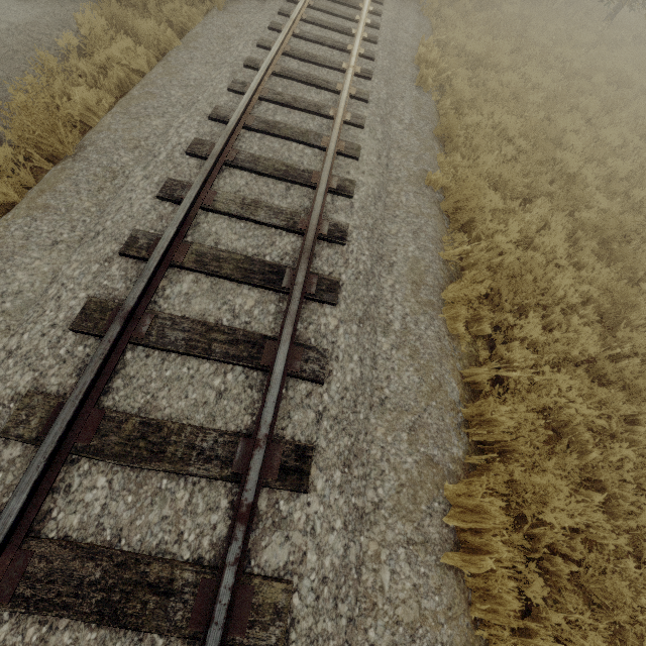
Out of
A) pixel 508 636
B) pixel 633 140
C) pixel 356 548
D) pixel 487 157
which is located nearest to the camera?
pixel 356 548

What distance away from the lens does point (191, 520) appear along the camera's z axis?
8.34ft

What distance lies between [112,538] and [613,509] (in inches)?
205

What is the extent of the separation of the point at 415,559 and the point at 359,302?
2.61 meters

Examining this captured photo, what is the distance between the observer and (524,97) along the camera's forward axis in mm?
8602

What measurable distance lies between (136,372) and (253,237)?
2085 mm

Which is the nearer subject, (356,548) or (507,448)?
(356,548)

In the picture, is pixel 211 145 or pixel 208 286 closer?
pixel 208 286

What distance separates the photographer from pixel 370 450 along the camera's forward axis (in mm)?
3221

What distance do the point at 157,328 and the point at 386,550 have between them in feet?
9.68

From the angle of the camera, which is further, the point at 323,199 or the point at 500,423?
the point at 323,199

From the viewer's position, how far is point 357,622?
2.54m

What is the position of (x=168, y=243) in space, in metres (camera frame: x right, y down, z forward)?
(-1.70, -0.87, 3.54)

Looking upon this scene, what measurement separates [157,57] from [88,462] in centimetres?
838

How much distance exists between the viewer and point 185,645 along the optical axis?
220 centimetres

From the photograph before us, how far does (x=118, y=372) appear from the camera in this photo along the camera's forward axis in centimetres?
299

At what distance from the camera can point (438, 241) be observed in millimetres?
5066

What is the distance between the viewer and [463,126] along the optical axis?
733 cm

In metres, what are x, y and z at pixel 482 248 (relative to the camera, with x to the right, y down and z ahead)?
(2.70, -1.25, 5.44)

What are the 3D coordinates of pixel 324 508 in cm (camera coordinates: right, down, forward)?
(1, 159, 277)

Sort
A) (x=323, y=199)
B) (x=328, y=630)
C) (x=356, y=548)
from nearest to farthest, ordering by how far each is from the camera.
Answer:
(x=328, y=630)
(x=356, y=548)
(x=323, y=199)

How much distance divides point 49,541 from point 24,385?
131 centimetres

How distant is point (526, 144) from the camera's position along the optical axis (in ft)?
24.8
